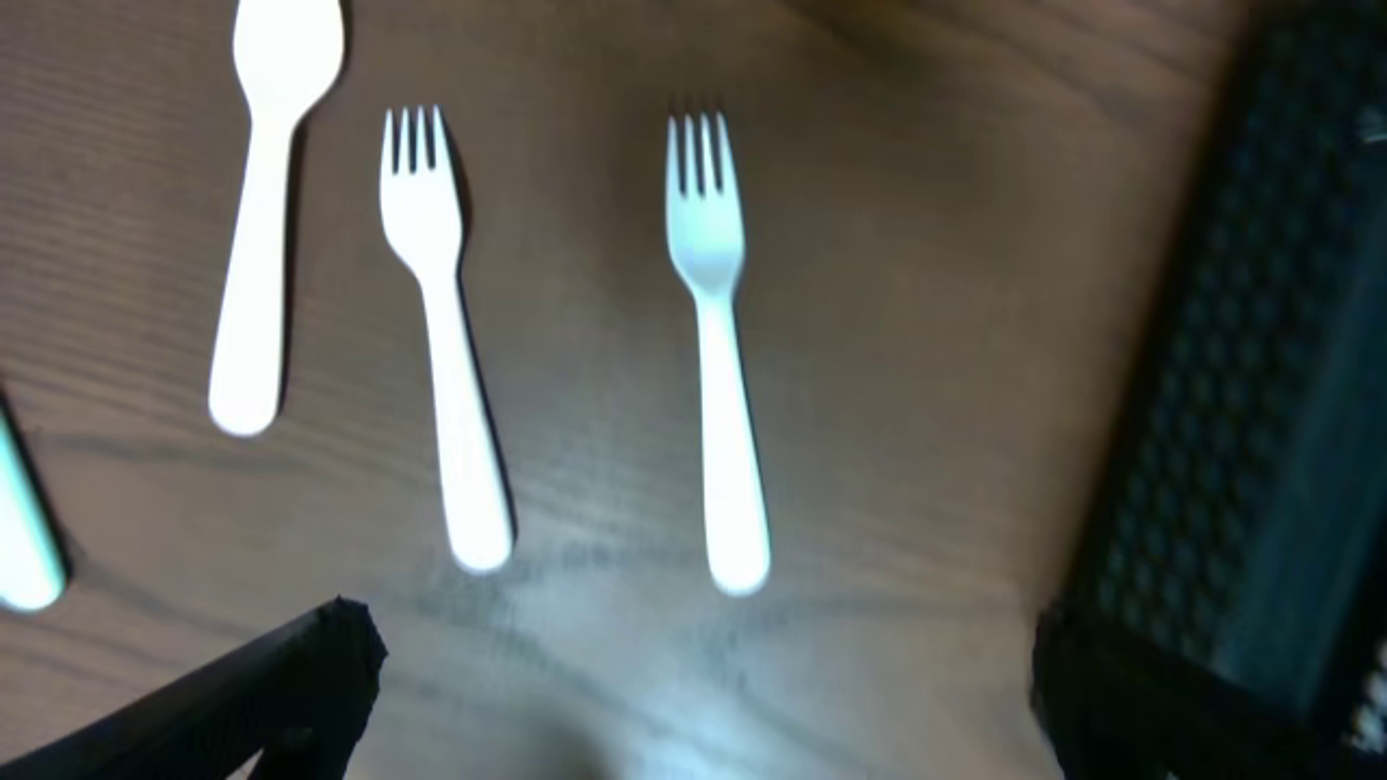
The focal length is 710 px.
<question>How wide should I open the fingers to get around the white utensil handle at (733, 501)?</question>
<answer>18 millimetres</answer>
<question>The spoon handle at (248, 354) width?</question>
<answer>19 millimetres</answer>
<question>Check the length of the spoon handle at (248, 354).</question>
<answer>105 millimetres</answer>
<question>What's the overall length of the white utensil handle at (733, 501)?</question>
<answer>106 millimetres</answer>
